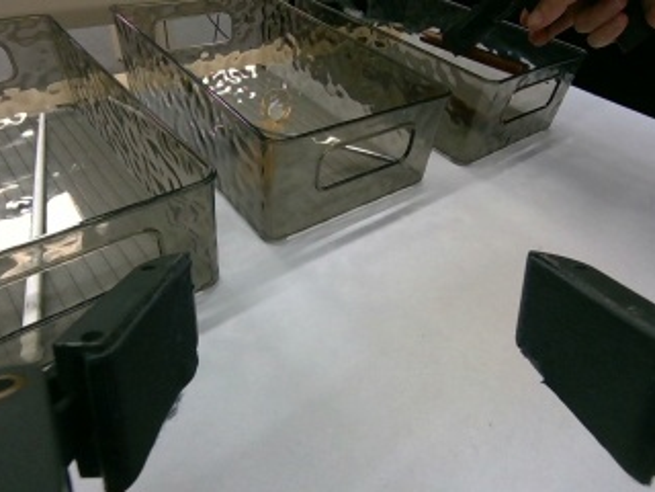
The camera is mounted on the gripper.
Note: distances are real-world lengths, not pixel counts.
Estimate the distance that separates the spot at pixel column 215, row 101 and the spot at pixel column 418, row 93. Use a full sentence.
Measured point to point, the spot at pixel column 215, row 101 and the spot at pixel column 418, row 93 are 152 mm apart.

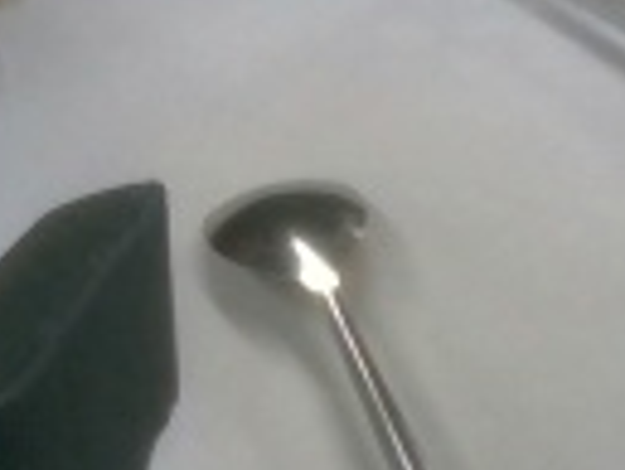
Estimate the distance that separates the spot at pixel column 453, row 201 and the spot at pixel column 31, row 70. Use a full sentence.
Measured point to point, the spot at pixel column 453, row 201 and the spot at pixel column 31, row 70 are 133 mm apart.

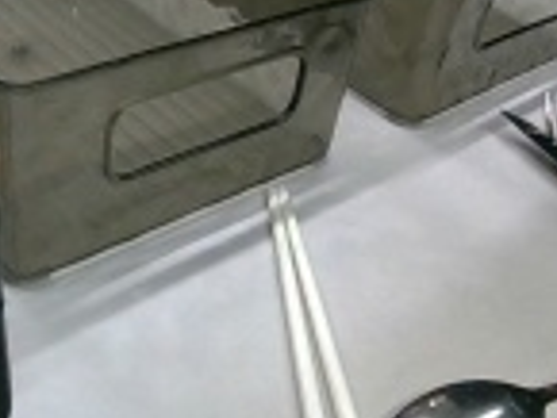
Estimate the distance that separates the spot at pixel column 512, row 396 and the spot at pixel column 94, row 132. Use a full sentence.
Measured point to point, the spot at pixel column 512, row 396 and the spot at pixel column 94, row 132 are 147 mm apart.

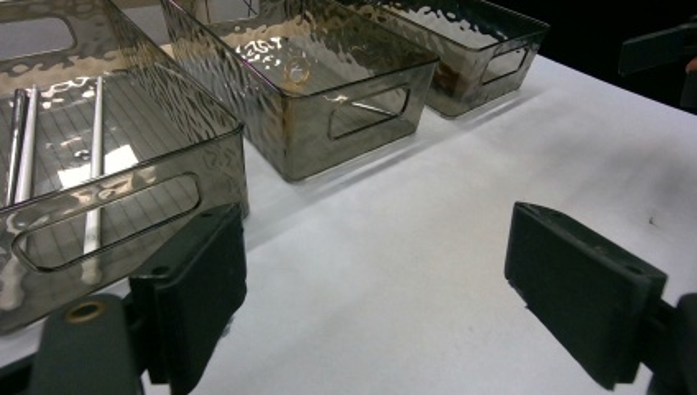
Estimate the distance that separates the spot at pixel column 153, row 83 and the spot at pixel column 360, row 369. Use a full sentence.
Measured point to point, the spot at pixel column 153, row 83 and the spot at pixel column 360, row 369 are 290 mm apart.

